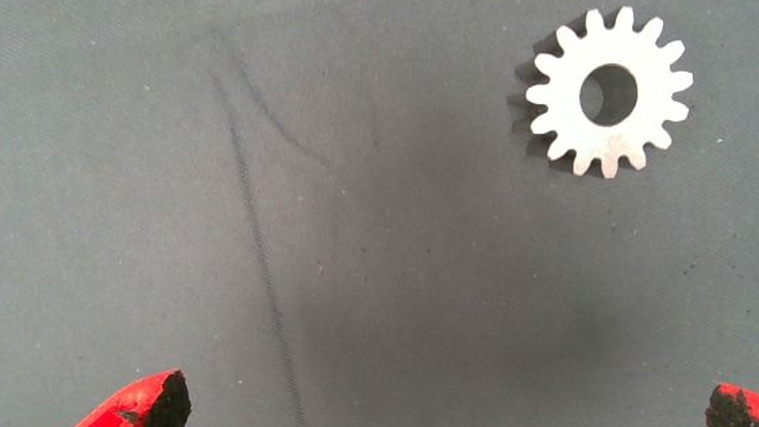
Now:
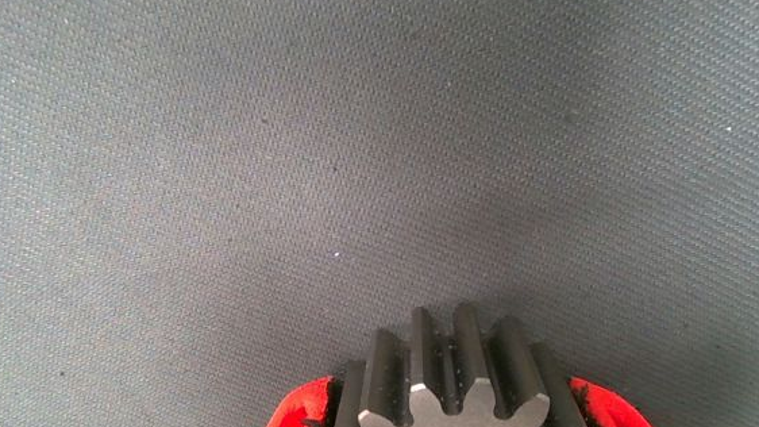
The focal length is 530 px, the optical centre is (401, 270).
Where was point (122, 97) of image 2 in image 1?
out of view
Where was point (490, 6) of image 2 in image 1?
out of view
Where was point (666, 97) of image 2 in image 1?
out of view
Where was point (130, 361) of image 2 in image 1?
[376, 63]
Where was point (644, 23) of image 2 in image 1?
out of view
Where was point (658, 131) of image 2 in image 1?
out of view
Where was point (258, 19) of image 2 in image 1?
out of view
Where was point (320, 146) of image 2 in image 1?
out of view
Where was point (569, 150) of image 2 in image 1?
out of view
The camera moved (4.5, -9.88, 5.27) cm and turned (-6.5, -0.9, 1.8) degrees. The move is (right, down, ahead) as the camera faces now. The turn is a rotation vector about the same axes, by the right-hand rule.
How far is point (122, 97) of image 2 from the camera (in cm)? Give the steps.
Same point in image 1: out of view, so can't triangulate
Depth by eye ≈ 8.3 cm
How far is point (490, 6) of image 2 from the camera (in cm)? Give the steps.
Same point in image 1: out of view, so can't triangulate
Depth by eye ≈ 7.8 cm
